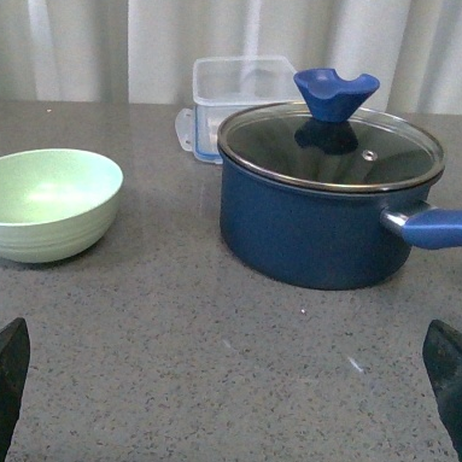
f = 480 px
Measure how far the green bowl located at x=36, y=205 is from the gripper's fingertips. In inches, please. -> 14.0 in
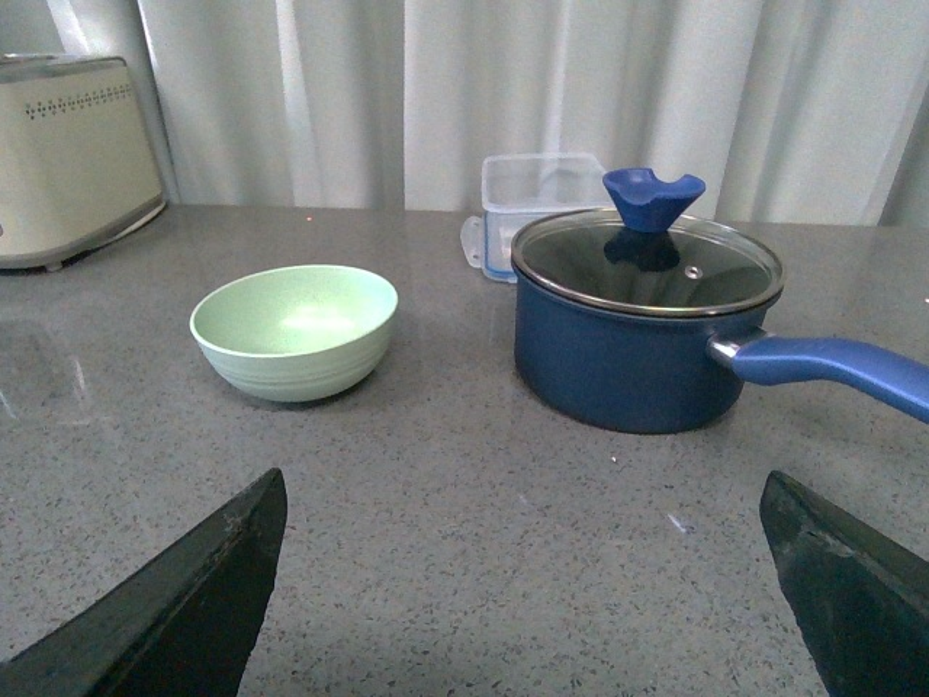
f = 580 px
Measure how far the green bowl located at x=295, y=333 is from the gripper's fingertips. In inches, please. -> 14.0 in
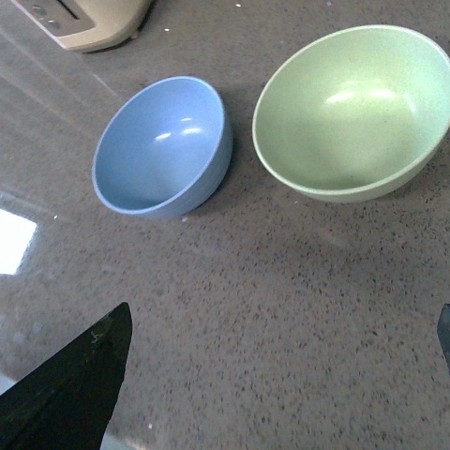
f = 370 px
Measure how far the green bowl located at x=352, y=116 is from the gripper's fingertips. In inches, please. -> 8.9 in
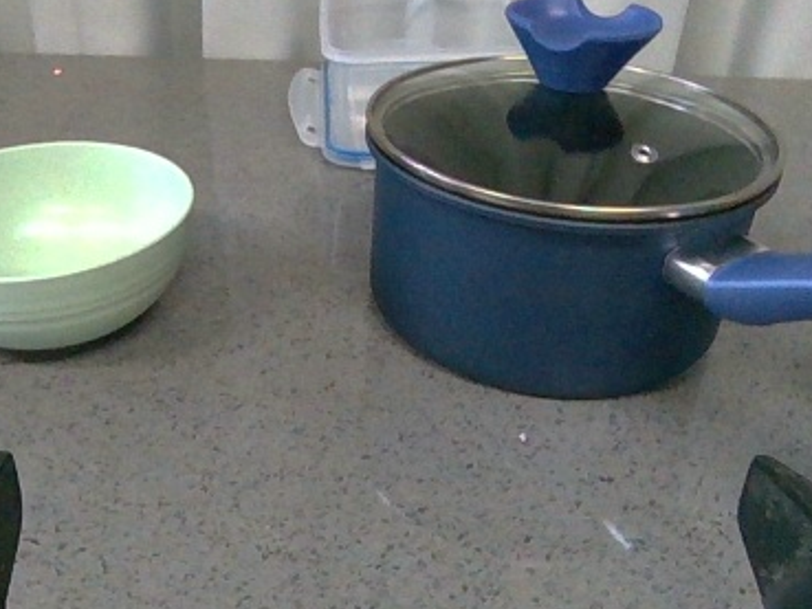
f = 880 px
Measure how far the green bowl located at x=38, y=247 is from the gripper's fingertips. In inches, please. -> 13.9 in
